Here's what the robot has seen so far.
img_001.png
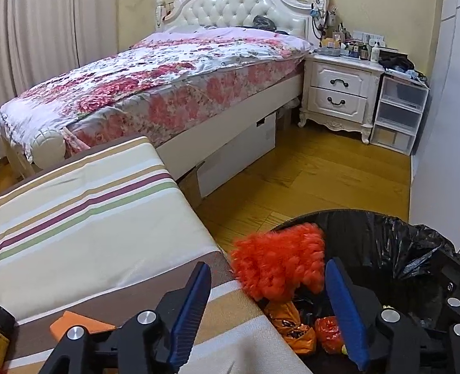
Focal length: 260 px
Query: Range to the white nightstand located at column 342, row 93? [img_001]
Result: 1521 millimeters or so.
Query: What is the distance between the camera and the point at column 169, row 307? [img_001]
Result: It's 87 millimeters away.
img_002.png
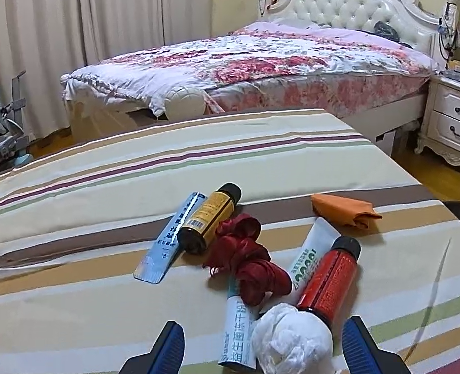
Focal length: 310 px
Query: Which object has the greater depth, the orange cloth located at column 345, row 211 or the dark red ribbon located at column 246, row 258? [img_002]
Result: The farther one is the orange cloth.
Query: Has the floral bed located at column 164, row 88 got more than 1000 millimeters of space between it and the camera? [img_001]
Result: Nope
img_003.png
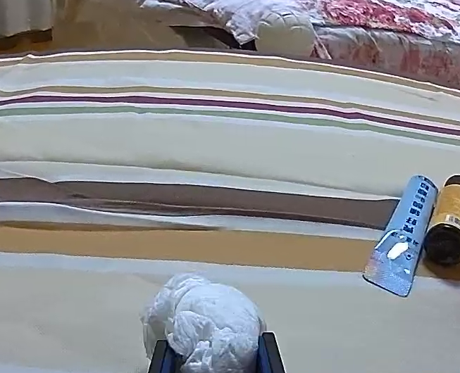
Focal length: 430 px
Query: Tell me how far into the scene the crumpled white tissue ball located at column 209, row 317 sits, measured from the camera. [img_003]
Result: It's about 110 millimeters away.
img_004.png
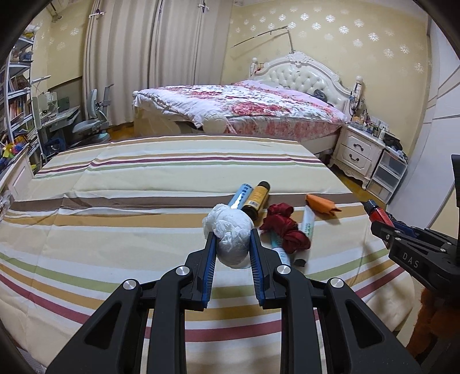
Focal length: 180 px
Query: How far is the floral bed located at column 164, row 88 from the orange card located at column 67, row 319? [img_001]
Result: 758 millimeters
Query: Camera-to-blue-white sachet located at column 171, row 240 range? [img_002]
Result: I'd say 221 millimeters.
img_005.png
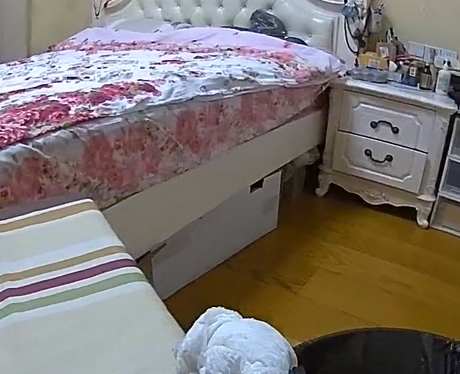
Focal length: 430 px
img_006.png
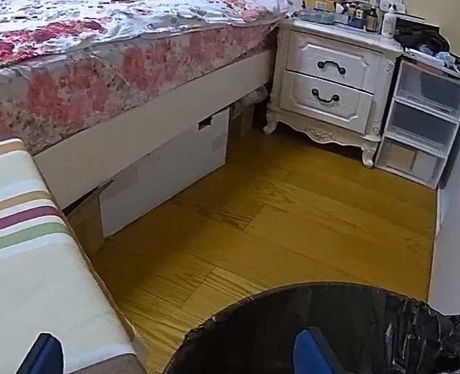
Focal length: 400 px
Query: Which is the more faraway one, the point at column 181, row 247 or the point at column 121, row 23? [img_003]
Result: I think the point at column 121, row 23.
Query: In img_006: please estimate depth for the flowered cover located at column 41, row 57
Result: Close to 698 millimeters.
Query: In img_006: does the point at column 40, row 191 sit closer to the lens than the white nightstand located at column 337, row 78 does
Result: Yep
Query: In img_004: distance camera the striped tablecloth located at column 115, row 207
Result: Roughly 211 millimeters from the viewpoint.
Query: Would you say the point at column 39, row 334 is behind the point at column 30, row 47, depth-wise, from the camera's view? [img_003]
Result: Nope
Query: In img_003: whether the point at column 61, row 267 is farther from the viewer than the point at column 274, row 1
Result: Nope
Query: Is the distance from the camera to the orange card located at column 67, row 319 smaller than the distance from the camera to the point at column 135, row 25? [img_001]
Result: Yep
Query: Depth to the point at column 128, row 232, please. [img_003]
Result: Close to 198 millimeters.
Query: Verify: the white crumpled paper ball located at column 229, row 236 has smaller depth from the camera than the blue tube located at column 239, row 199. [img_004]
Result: Yep
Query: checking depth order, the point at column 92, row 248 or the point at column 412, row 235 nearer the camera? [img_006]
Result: Pretty sure it's the point at column 92, row 248.
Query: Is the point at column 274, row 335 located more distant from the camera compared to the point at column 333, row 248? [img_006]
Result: Nope
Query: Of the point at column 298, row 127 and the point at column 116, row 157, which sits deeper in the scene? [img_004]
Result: Looks like the point at column 298, row 127.
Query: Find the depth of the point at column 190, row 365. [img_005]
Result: Roughly 121 millimeters.
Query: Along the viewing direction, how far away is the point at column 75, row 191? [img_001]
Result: The point at column 75, row 191 sits about 272 millimeters away.
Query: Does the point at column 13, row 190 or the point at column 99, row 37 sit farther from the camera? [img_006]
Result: The point at column 99, row 37 is further.
